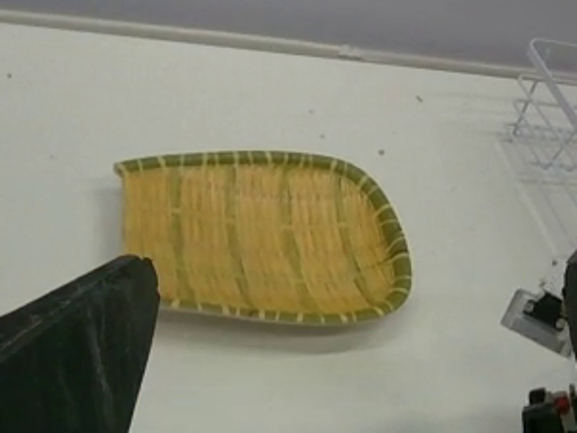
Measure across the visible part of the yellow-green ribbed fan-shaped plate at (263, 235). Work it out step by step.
Physical span ≈ 20.4 cm
Edge pixels: (124, 237), (404, 237)
Apparent span = 404 − 124 = 280 px
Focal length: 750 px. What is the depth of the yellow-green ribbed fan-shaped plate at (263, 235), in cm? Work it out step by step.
Distance = focal length × physical span ÷ apparent span = 750 × 20.4 ÷ 280 = 54.6 cm
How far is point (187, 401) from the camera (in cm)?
45.3
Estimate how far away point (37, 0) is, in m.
0.696
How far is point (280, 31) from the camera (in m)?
0.800
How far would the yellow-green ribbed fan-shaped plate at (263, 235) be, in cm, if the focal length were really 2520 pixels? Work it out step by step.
Distance = focal length × physical span ÷ apparent span = 2520 × 20.4 ÷ 280 = 183.6 cm
